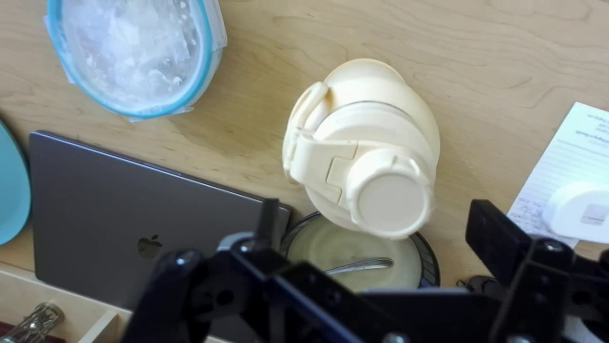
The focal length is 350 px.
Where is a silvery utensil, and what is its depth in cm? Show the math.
Pixel: (361, 265)
Endpoints: (327, 269), (393, 261)
Apparent size = √((393 - 327)² + (269 - 261)²) = 66 px
Actual size ≈ 8.6 cm
Depth = focal length · actual size / apparent size = 350 · 8.6 / 66 = 45.6 cm
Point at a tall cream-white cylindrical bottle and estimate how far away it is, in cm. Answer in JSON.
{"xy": [368, 143], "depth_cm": 16.9}
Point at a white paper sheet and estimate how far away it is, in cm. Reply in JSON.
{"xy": [571, 157], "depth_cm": 39.0}
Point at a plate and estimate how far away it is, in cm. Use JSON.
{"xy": [12, 186], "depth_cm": 49.2}
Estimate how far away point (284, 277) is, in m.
0.092
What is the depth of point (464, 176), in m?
0.416
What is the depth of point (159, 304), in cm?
8.8
